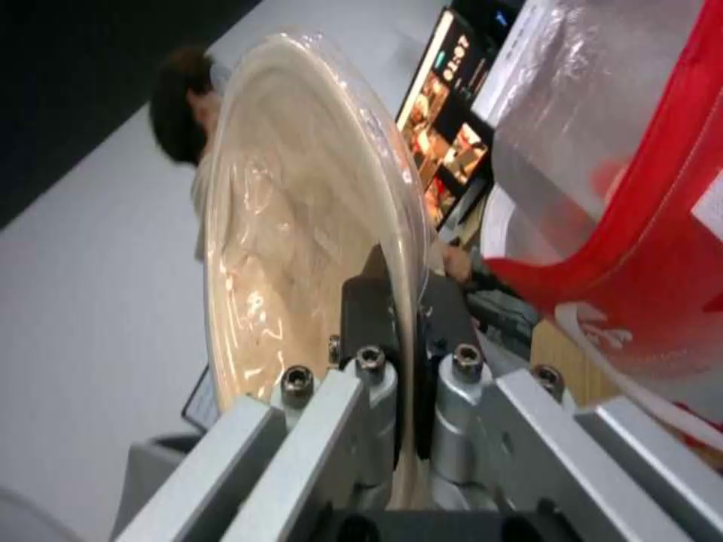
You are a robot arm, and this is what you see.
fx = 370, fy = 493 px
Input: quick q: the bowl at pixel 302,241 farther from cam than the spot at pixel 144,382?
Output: No
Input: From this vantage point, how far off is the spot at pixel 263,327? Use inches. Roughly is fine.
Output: 8 in
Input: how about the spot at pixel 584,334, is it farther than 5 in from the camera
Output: Yes
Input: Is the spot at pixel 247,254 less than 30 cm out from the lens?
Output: Yes
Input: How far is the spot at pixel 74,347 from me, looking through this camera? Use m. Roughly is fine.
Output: 2.56 m
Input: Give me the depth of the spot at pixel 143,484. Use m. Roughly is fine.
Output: 1.20 m
